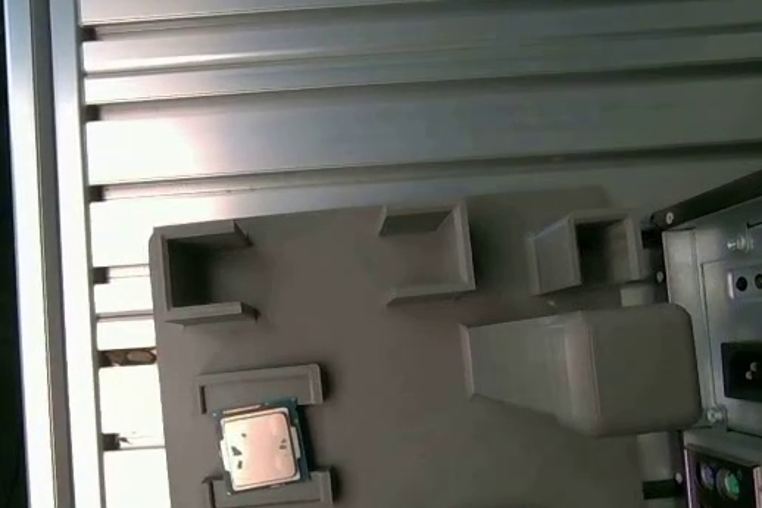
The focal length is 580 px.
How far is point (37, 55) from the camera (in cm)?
28.3
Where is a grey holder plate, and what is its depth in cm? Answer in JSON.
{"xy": [390, 404], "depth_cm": 27.0}
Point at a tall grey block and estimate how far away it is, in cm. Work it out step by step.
Pixel: (581, 365)
Endpoints: (575, 313), (587, 433)
Size in the image = √((587 − 575)² + (433 − 313)²) = 121 px
Actual size ≈ 2.8 cm
Distance from the camera = focal length × actual size / size in the image = 580 × 2.8 / 121 = 13.4 cm
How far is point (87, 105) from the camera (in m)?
0.284
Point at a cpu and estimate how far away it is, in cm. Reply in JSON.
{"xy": [259, 448], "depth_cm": 25.6}
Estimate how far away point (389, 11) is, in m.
0.283
